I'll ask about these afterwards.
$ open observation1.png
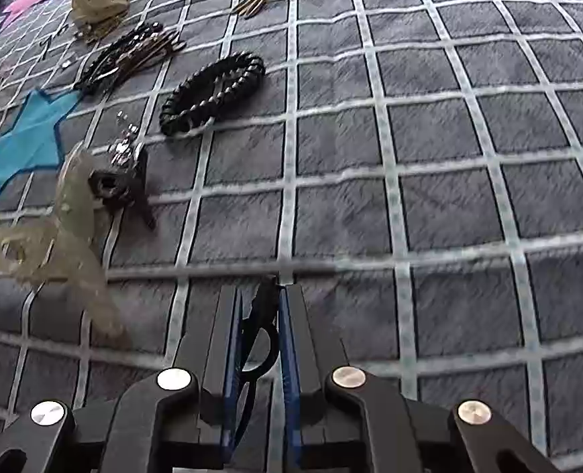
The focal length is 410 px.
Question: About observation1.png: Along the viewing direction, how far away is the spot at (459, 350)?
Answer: Around 12.6 centimeters

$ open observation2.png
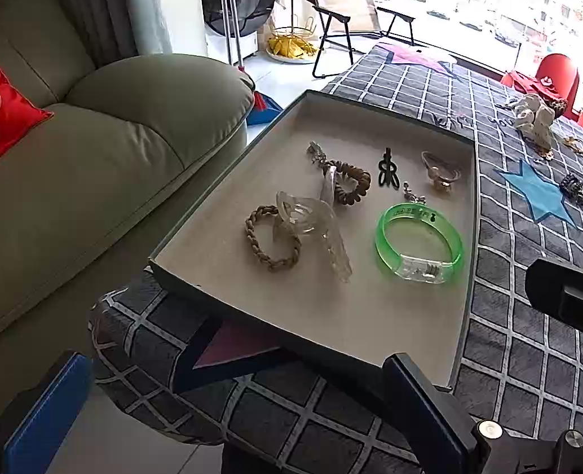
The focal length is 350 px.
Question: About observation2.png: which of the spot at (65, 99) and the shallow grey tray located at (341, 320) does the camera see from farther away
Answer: The spot at (65, 99)

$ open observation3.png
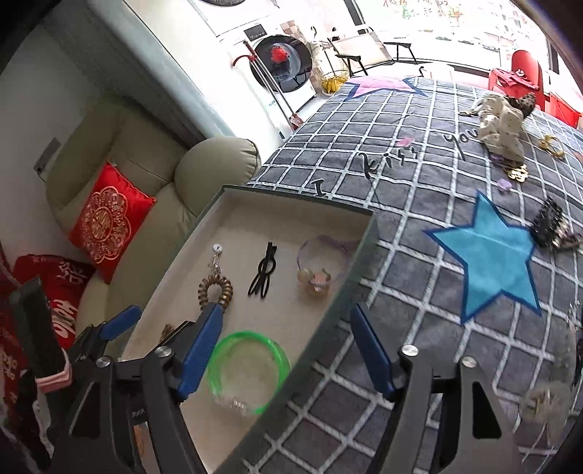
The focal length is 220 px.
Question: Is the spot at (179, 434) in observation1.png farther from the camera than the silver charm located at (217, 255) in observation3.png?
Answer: No

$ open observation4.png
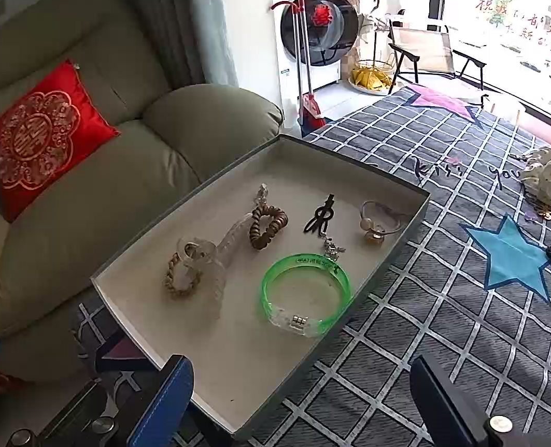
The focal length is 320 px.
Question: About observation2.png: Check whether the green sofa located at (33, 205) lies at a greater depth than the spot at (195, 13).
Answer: No

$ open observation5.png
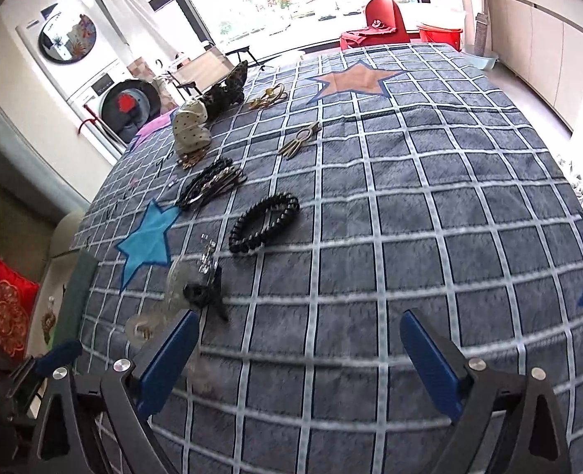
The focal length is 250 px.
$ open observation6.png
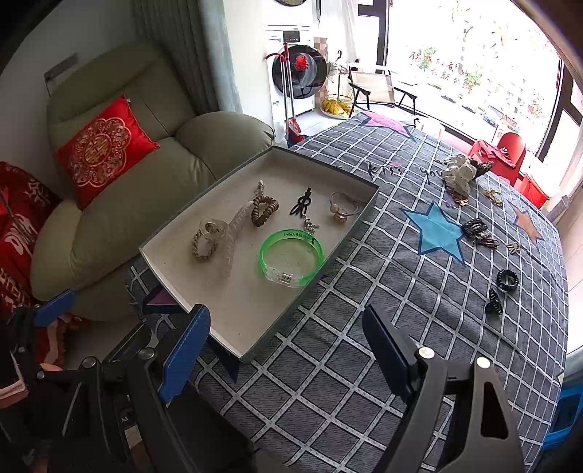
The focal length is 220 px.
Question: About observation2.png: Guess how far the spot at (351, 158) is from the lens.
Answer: Around 35.7 centimeters

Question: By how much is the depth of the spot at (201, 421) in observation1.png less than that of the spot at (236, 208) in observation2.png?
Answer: 22.4 centimeters

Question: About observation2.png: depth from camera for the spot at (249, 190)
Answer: Around 31.1 centimeters

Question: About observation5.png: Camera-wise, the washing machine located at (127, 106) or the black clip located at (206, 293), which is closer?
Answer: The black clip

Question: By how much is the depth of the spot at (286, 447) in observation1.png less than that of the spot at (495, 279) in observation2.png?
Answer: 14.6 centimeters

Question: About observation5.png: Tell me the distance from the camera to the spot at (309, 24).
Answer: Around 148.6 centimeters

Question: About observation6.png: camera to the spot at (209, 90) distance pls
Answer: Around 78.6 centimeters

